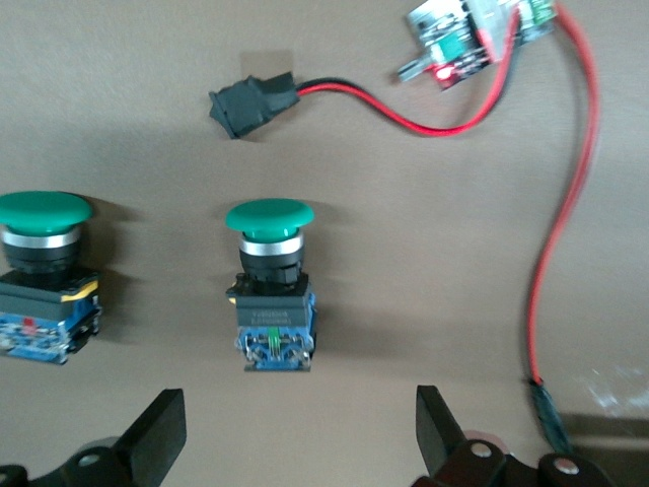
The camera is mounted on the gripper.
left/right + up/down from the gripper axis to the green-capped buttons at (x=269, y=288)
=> left: 1.6 centimetres, then up: 4.2 centimetres
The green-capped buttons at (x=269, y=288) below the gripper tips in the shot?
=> no
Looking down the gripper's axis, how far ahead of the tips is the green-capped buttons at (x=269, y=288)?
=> around 1.9 centimetres
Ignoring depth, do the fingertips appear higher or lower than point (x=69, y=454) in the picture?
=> higher
